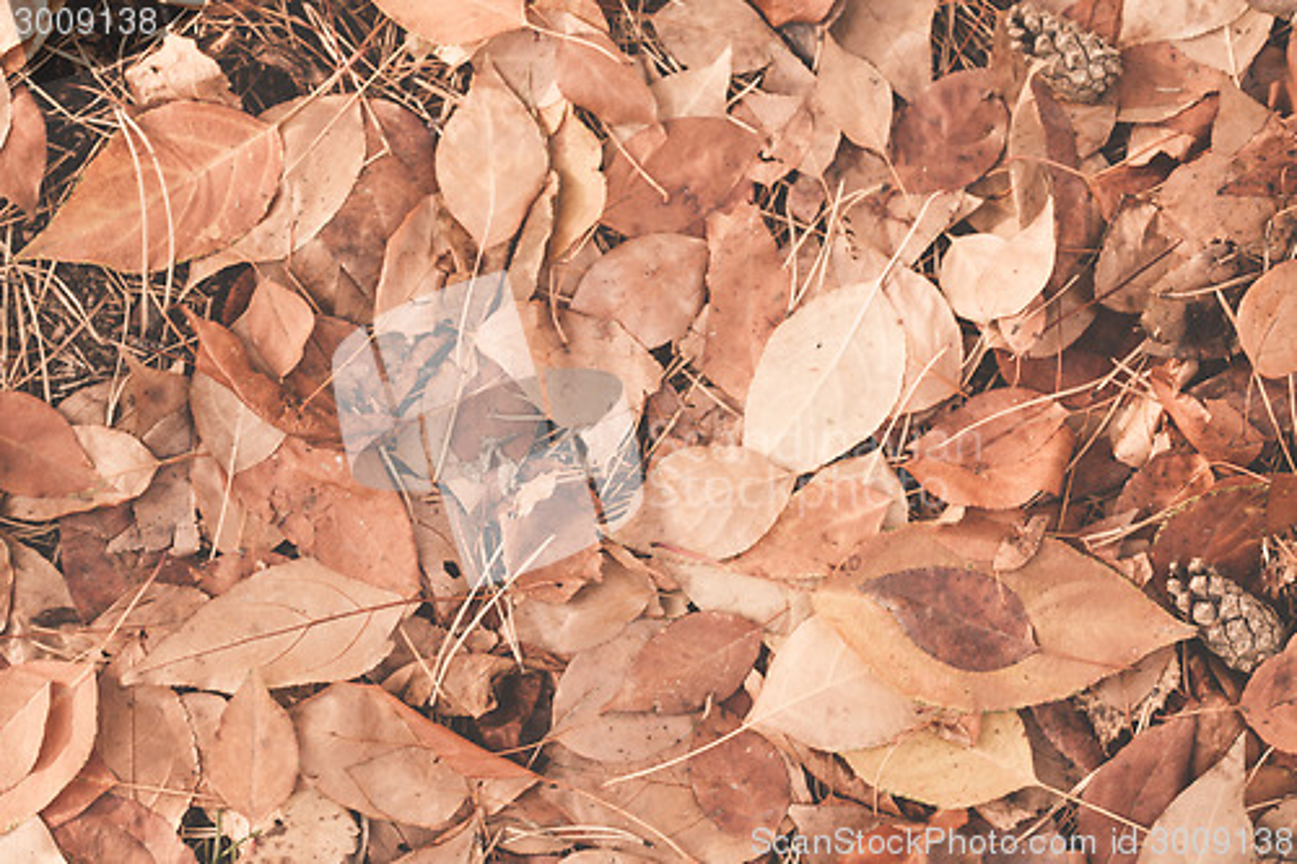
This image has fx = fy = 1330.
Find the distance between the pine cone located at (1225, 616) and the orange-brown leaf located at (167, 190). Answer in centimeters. ~32.0 cm
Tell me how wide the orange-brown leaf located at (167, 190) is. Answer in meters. ~0.042 m
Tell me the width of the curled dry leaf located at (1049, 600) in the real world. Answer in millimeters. ~46 mm
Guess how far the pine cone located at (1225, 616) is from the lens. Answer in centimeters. ~37.1 cm
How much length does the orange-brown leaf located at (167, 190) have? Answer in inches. ~3.1 in
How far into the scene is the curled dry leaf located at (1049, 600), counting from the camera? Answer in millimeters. ~373 mm
